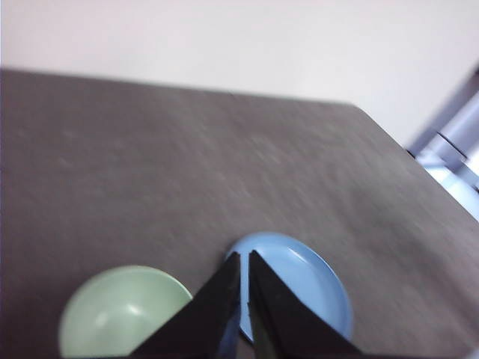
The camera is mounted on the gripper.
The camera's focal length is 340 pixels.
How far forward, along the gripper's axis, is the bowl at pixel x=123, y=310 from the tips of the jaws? The bowl at pixel x=123, y=310: 0.221 metres.
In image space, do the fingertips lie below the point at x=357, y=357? No.
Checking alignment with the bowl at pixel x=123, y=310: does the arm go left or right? The answer is left.
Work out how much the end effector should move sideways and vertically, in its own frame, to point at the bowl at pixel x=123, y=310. It's 0.145 metres to the left and 0.216 metres down.
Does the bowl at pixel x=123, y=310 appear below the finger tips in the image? Yes.
